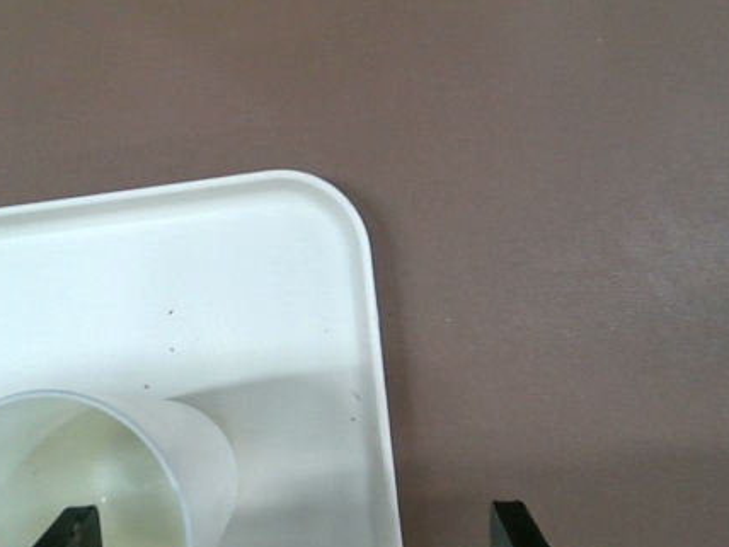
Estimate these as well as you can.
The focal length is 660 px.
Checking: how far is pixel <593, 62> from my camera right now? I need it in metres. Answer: about 0.245 m
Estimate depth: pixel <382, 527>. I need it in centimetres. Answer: about 23.1 cm
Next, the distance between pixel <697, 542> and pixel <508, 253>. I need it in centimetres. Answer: about 11.8 cm
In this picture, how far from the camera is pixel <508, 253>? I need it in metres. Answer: about 0.241 m
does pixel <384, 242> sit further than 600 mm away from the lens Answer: no
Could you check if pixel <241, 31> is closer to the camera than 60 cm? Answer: yes
